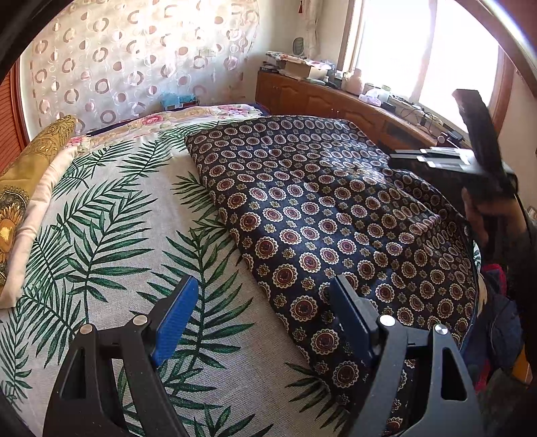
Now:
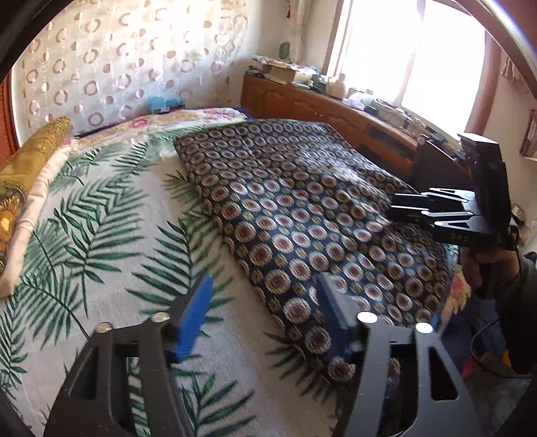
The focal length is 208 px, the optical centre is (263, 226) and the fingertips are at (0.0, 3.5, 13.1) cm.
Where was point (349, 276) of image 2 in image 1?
[381, 298]
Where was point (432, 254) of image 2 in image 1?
[460, 267]
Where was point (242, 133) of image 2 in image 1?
[260, 131]
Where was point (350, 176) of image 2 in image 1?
[378, 179]
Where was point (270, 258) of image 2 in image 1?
[294, 280]
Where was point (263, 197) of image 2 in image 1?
[286, 204]
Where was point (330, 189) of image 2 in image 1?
[358, 194]
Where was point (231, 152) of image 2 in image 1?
[248, 151]
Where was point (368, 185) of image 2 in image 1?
[398, 189]
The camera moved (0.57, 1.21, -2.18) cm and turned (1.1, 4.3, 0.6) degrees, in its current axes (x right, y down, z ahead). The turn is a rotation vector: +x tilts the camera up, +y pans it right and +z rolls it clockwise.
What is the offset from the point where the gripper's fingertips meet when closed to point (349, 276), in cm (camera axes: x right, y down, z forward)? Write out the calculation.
Match in image 1: (381, 298)
Lens distortion: too large to triangulate
Estimated depth ≈ 14.6 cm
Right of the camera ≈ 6.6 cm
Down from the camera ≈ 3.8 cm
From the fingertips = (right, down, depth) - fingertips = (6.6, 3.8, 14.6) - (0.0, 3.5, 13.1) = (6.6, 0.3, 1.5) cm
Is that point where the fingertips would close? no
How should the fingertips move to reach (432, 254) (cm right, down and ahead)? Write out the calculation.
Match in image 1: (460, 267)
Lens distortion: too large to triangulate
Estimated depth ≈ 16.0 cm
Right of the camera ≈ 17.3 cm
Down from the camera ≈ 2.8 cm
From the fingertips = (right, down, depth) - fingertips = (17.3, 2.8, 16.0) - (0.0, 3.5, 13.1) = (17.3, -0.7, 2.9) cm
Is that point where the fingertips would close? no
